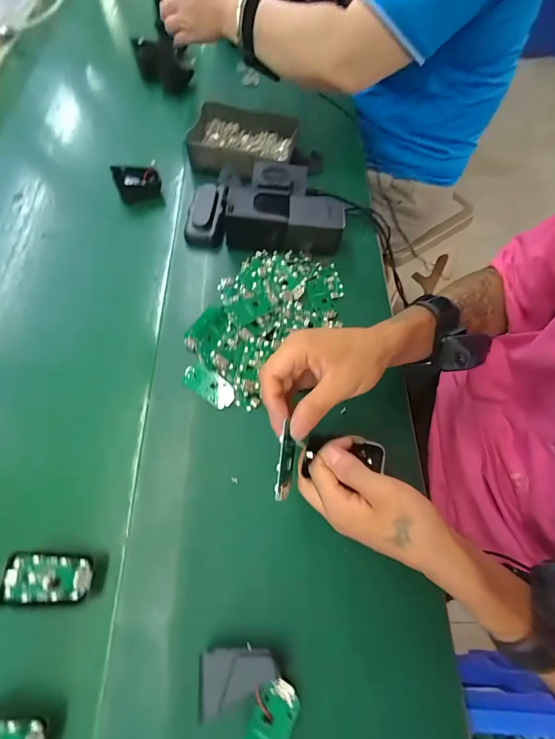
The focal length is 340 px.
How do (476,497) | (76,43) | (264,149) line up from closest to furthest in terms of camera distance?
(476,497) → (264,149) → (76,43)

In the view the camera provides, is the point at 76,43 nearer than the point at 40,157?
Yes

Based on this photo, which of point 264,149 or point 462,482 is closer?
point 462,482

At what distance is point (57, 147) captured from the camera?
4.309 ft

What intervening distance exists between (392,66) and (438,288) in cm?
72.3

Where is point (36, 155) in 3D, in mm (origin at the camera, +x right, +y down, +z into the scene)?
(-930, -821, 1336)

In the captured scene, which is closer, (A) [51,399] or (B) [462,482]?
(B) [462,482]

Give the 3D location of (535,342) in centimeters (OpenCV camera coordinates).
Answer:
(24.7, -2.4, 32.9)

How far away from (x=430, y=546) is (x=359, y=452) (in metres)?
0.088

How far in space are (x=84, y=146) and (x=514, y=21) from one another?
1.400 m

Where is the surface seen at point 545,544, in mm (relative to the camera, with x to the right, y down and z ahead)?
(259, 171, 324)

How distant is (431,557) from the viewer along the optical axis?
0.781ft

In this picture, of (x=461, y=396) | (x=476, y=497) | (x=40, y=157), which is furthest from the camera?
(x=40, y=157)

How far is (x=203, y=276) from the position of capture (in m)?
0.472

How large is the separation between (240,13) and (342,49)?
0.173 meters

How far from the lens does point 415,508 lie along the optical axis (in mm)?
245

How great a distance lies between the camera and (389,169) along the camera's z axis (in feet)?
2.296

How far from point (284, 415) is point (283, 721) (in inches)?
9.33

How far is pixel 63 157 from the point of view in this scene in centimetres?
137.1

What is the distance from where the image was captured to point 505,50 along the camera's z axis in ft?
1.890

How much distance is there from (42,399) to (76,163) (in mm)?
1230

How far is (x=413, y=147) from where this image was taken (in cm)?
67.8

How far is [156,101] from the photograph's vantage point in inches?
48.34
